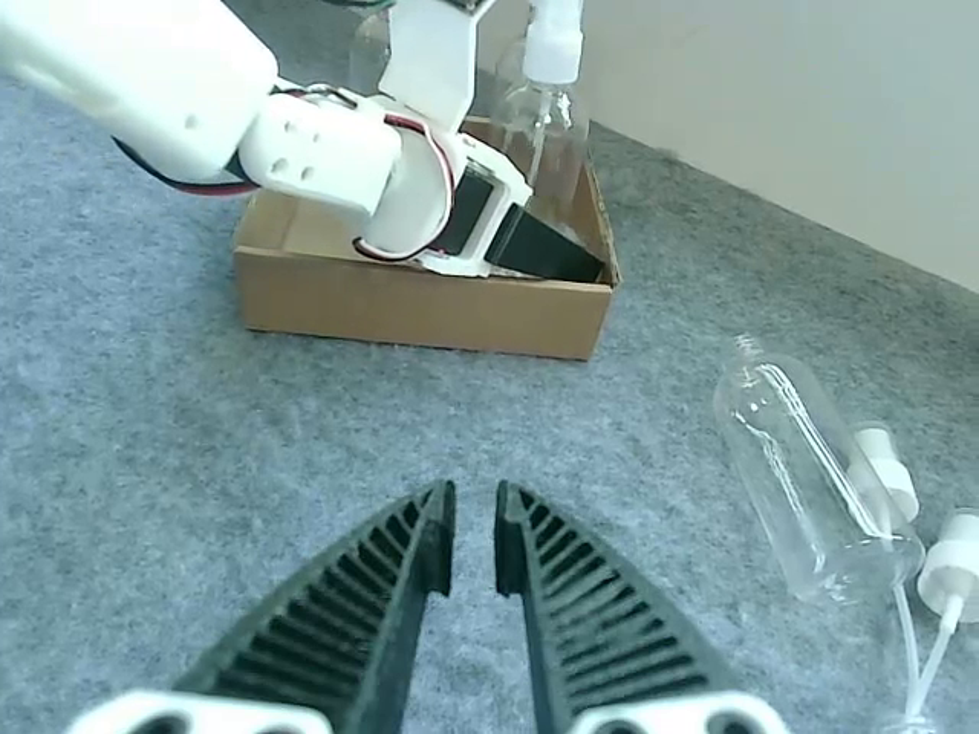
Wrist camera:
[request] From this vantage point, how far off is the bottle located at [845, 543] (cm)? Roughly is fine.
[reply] I'd estimate 25cm.
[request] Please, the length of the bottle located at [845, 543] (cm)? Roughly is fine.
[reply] About 12cm.
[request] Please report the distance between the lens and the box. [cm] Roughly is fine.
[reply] Approximately 27cm.
